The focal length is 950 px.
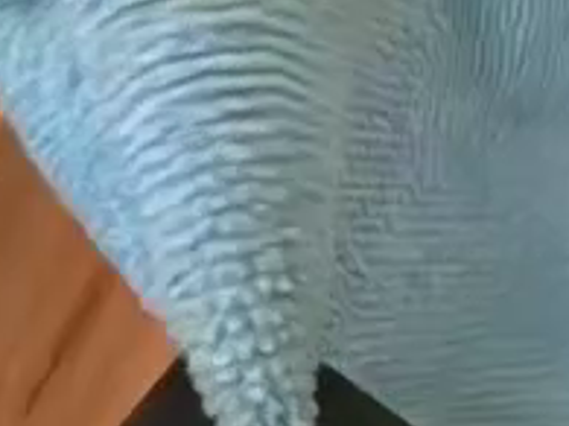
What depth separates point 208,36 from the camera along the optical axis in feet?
0.371

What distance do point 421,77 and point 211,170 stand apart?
5.8 centimetres

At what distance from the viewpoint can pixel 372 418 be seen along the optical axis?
8.4cm

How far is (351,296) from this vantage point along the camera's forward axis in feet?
0.473

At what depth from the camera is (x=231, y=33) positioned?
0.115m

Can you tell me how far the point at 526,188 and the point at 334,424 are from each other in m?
0.092

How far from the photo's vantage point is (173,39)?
112 mm

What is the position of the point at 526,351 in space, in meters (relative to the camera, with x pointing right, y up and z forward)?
(0.039, -0.023, 0.159)

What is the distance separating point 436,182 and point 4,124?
70mm

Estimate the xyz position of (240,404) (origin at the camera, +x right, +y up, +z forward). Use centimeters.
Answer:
(-0.4, -1.7, 8.5)

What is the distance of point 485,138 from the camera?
0.162 meters

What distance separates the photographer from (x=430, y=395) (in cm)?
15.0

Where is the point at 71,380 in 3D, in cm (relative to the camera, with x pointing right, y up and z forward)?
(-3.2, -2.5, 14.0)

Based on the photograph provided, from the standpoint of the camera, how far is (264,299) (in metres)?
0.100

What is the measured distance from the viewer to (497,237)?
160 mm
